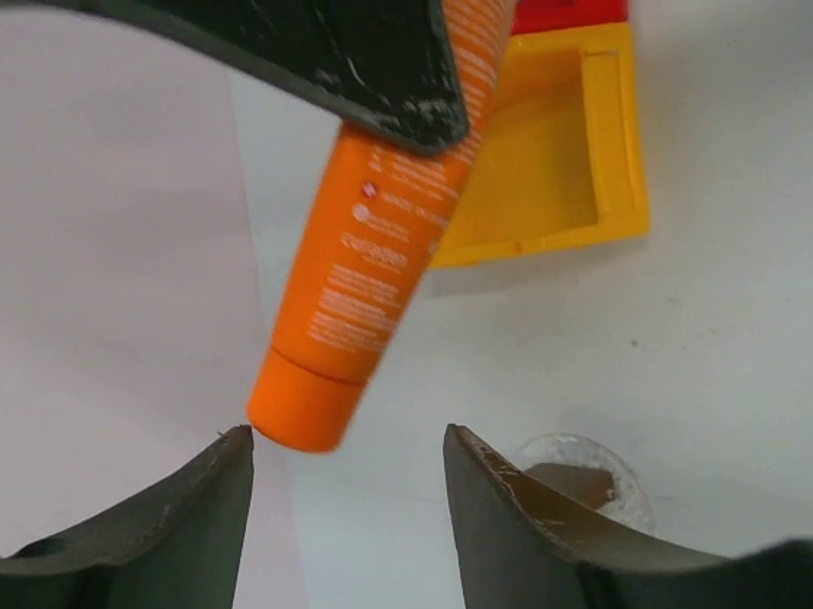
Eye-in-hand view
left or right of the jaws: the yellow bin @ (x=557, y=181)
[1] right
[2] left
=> 1
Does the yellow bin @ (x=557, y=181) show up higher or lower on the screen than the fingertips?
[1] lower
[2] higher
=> 2
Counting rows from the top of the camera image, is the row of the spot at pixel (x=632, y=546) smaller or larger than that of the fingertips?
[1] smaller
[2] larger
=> 2
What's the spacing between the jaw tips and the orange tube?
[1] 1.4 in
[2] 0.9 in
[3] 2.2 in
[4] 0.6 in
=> 3
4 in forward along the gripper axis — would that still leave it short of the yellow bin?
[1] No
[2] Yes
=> 2
